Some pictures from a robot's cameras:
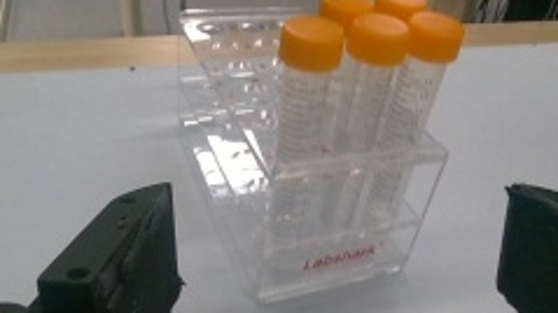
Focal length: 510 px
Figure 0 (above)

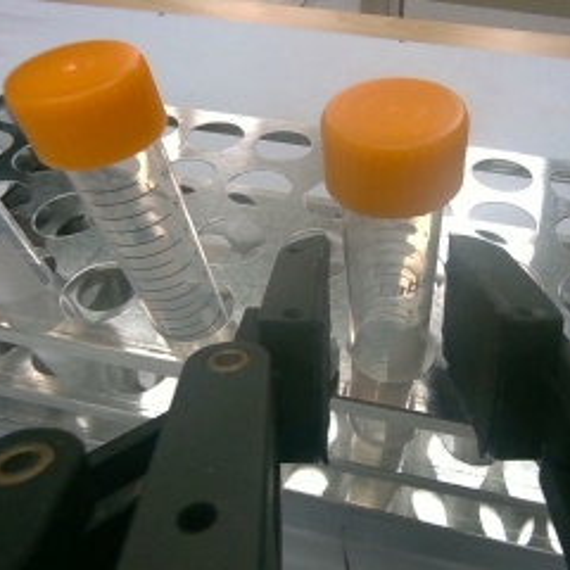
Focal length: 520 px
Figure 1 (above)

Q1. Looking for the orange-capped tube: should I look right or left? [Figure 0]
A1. Right

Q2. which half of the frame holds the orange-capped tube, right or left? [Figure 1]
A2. Right

